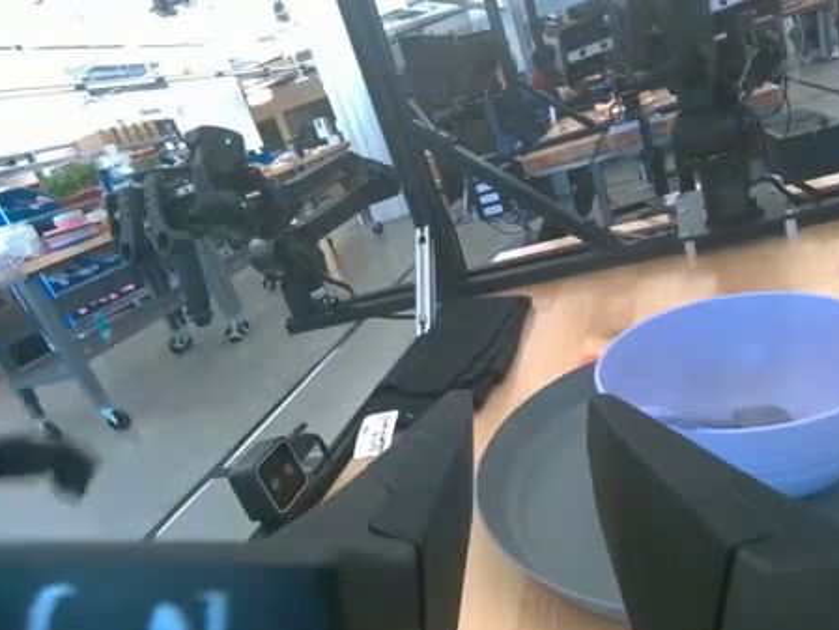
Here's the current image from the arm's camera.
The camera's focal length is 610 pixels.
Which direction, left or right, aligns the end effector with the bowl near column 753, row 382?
right

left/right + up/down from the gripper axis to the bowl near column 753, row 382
164 mm to the right, then 107 mm down

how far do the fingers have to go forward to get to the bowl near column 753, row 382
252 mm

